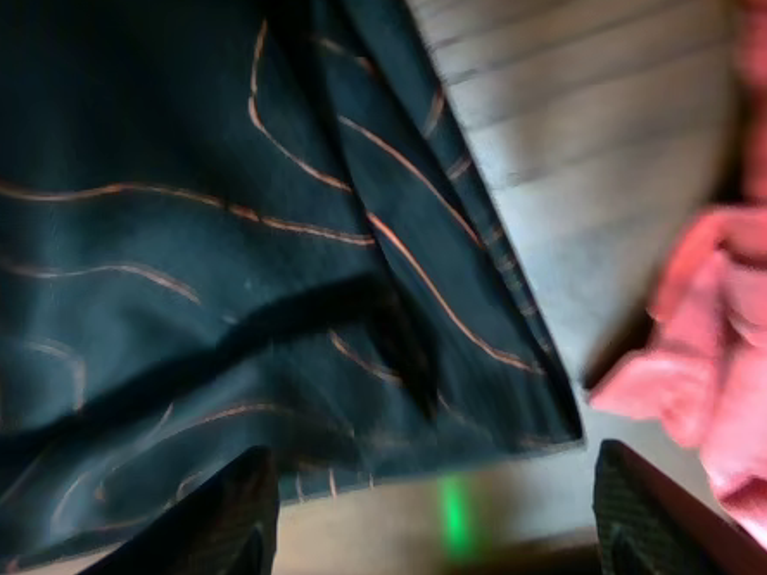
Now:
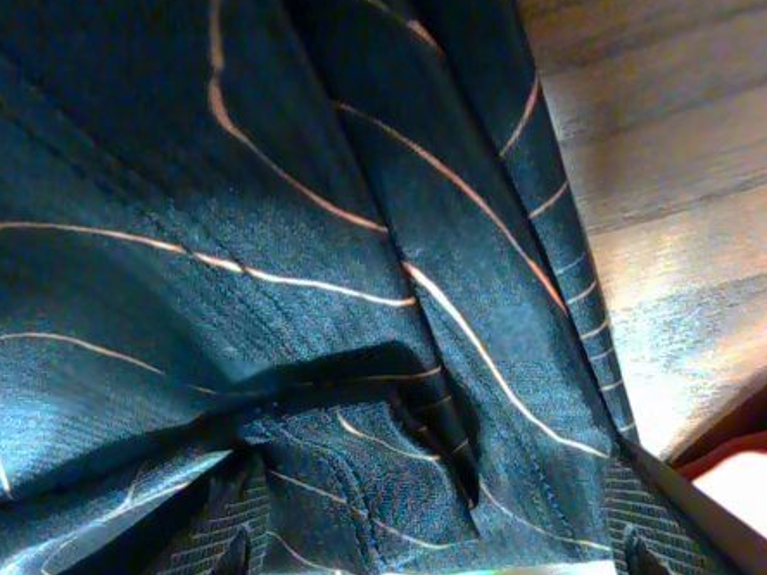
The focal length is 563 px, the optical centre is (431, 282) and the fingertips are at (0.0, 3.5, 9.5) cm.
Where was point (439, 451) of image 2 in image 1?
[405, 366]
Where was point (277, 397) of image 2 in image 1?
[282, 322]
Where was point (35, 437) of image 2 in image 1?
[109, 356]
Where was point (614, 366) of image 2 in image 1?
[528, 294]
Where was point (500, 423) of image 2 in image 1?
[448, 342]
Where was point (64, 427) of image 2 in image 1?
[129, 348]
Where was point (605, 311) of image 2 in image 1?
[514, 250]
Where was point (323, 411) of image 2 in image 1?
[317, 330]
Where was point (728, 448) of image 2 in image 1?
[626, 358]
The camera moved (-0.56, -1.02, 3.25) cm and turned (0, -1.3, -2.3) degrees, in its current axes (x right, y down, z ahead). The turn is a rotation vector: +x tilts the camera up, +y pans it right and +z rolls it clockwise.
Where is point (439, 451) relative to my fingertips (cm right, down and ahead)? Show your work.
Match in image 1: (405, 366)
Lens distortion: small
With the camera's turn undone = (405, 366) rotated by (0, 1.3, 2.3) degrees = (414, 365)
Parallax in y = 365 - 451 = -86 px
Pixels from centre = 365 - 282 = 83 px
Depth = (focal length × move down - pixels from centre × move ahead) / parallax = (563 × (-1.02) - 83 × 3.25) / (-86) = (-574.26 - 269.75) / (-86) = -844.01 / (-86) = 9.8 cm
Right of the camera = (x - centre x) × depth / focal length = (439 - 431) × 9.8 / 563 = 0.1 cm
Down from the camera = (y - centre y) × depth / focal length = (451 - 282) × 9.8 / 563 = 2.9 cm
From the fingertips = (right, down, depth) - fingertips = (0.1, 2.9, 9.8) - (0.0, 3.5, 9.5) = (0.1, -0.6, 0.3) cm
Would the fingertips close on that exact spot? maybe
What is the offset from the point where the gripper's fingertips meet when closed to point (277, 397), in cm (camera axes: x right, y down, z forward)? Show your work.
Match in image 1: (282, 322)
Lens distortion: small
With the camera's turn undone = (282, 322) rotated by (0, 1.3, 2.3) degrees = (294, 316)
Parallax in y = 316 - 397 = -81 px
Pixels from centre = 316 - 282 = 34 px
Depth = (focal length × move down - pixels from centre × move ahead) / parallax = (563 × (-1.02) - 34 × 3.25) / (-81) = (-574.26 - 110.5) / (-81) = -684.76 / (-81) = 8.5 cm
Right of the camera = (x - centre x) × depth / focal length = (277 - 431) × 8.5 / 563 = -2.3 cm
Down from the camera = (y - centre y) × depth / focal length = (397 - 282) × 8.5 / 563 = 1.7 cm
From the fingertips = (right, down, depth) - fingertips = (-2.3, 1.7, 8.5) - (0.0, 3.5, 9.5) = (-2.3, -1.8, -1.0) cm
Would the fingertips close on that exact spot? no
